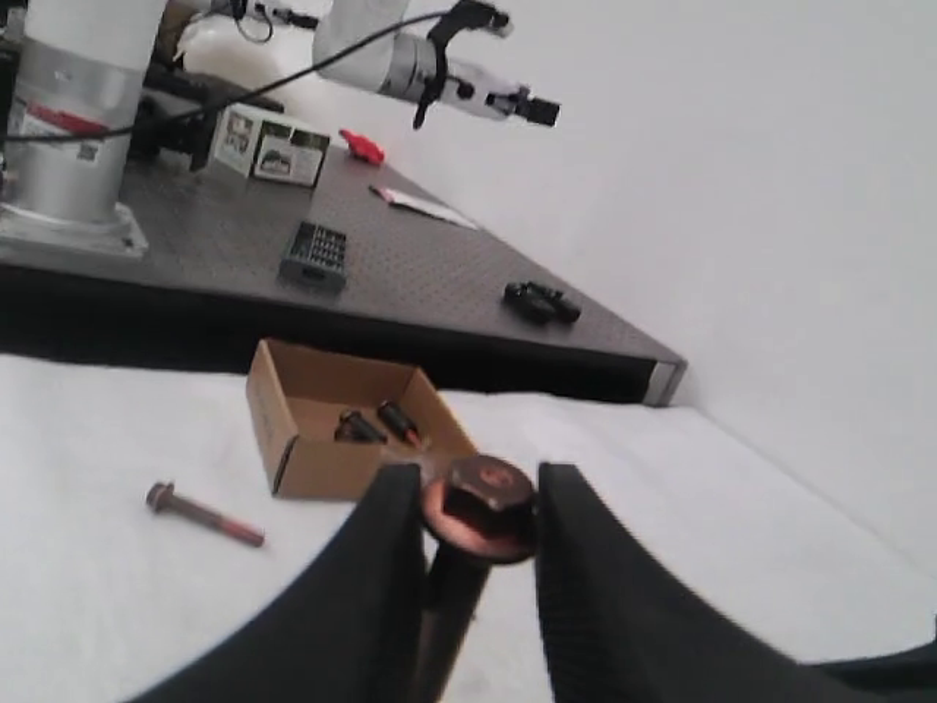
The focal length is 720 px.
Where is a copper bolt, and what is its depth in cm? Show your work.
Pixel: (161, 498)
Endpoints: (149, 493), (257, 530)
Span in the image = √((257 - 149)² + (530 - 493)²) = 114 px
Actual span ≈ 6.8 cm
Distance from the camera = focal length × actual span / span in the image = 720 × 6.8 / 114 = 42.9 cm
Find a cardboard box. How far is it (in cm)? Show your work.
Pixel: (265, 145)
Endpoints: (261, 177), (279, 114)
Span in the image = √((279 - 261)² + (177 - 114)²) = 66 px
Actual span ≈ 10.3 cm
Distance from the camera = focal length × actual span / span in the image = 720 × 10.3 / 66 = 112.4 cm
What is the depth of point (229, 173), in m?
1.119
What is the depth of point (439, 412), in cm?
61.0
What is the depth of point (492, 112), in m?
0.884
